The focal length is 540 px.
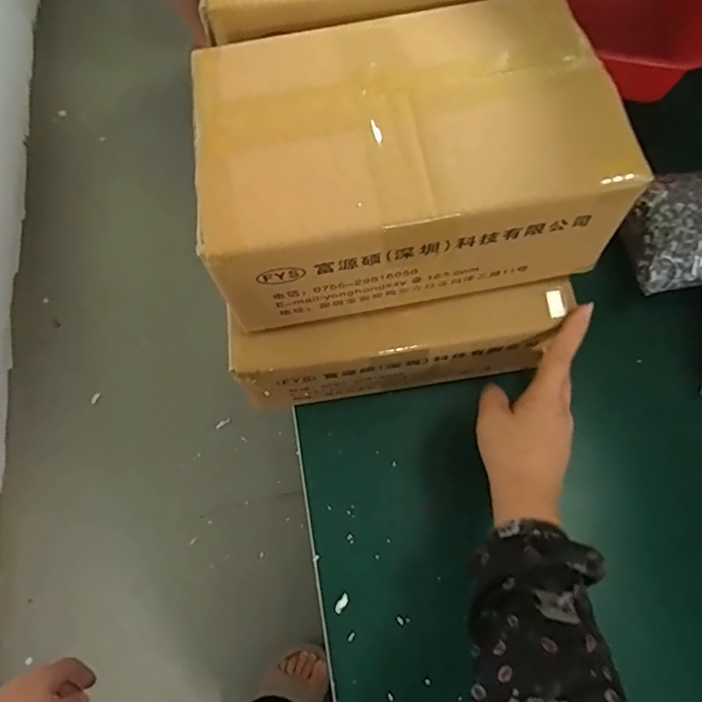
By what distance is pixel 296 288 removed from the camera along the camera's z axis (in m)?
0.339

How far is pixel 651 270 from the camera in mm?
477

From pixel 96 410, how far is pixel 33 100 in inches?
41.15

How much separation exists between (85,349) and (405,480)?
1120 millimetres

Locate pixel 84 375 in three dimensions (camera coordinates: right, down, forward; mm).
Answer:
(-649, 57, 1309)

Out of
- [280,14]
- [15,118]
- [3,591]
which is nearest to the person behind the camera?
[280,14]

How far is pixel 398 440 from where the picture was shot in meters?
0.469

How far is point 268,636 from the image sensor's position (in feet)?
3.476

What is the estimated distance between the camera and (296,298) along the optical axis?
1.153 ft

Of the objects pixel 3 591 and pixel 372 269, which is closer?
pixel 372 269

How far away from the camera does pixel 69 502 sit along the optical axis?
124.3cm

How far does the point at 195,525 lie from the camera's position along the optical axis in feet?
3.915

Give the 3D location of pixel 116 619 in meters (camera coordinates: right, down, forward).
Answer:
(-0.479, 0.545, 1.126)

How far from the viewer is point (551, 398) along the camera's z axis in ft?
1.245

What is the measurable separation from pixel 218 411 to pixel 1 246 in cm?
77.0

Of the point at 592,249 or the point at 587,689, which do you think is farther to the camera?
the point at 592,249

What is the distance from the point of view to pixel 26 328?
1.399 meters

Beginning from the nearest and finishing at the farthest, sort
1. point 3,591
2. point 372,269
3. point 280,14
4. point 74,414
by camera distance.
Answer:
point 372,269 → point 280,14 → point 3,591 → point 74,414

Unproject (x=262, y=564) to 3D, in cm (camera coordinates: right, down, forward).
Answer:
(-18.2, 43.9, 113.2)

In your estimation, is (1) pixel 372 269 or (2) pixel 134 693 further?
(2) pixel 134 693

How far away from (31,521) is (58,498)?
7.0cm

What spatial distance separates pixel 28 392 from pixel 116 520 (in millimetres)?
387

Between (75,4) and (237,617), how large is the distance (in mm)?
1816
